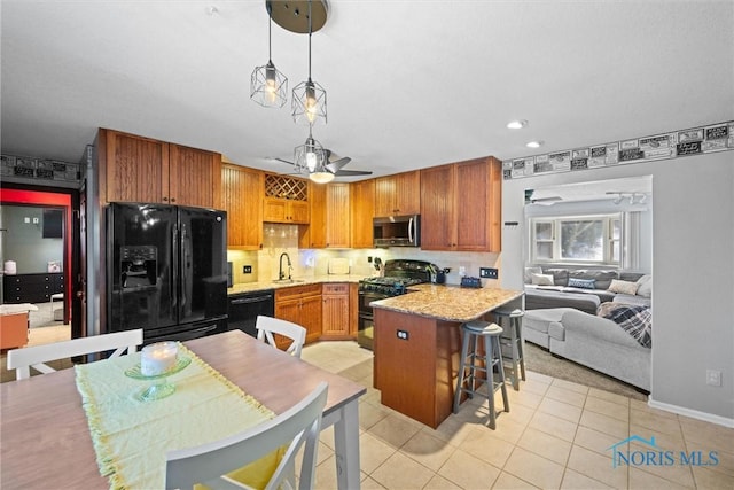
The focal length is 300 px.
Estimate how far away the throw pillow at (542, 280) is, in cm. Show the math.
Edge pixels: (531, 279), (554, 280)
Physical span ≈ 38.1 cm
Span in the image = sqrt((554 - 531)^2 + (280 - 279)^2) = 23 px
Distance from the camera = focal length * physical span / span in the image = 300 * 38.1 / 23 = 497.0 cm
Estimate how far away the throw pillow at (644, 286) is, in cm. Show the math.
Edge pixels: (646, 274), (644, 297)
Physical span ≈ 27.0 cm
Span in the image = sqrt((646 - 644)^2 + (297 - 274)^2) = 23 px
Distance from the camera = focal length * physical span / span in the image = 300 * 27.0 / 23 = 352.2 cm
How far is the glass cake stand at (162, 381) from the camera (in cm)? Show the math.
Edge pixels: (124, 374), (191, 359)
Physical span ≈ 29.5 cm
Span in the image = sqrt((191 - 124)^2 + (374 - 359)^2) = 69 px
Distance from the camera = focal length * physical span / span in the image = 300 * 29.5 / 69 = 128.3 cm
